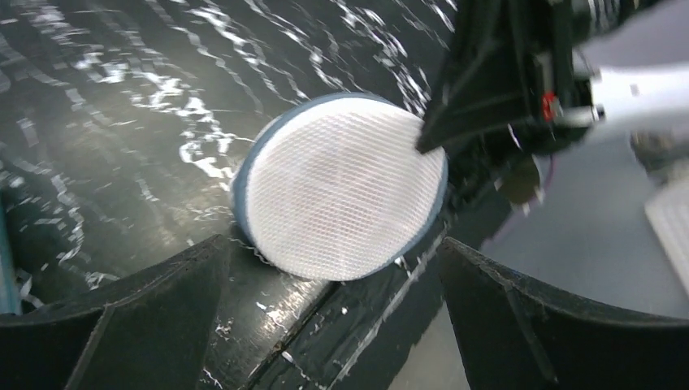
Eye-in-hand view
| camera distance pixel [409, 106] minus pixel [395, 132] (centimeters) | 22 |
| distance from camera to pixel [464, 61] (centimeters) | 23 |
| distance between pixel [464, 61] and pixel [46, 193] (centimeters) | 37 |
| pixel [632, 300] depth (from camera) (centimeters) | 55 |
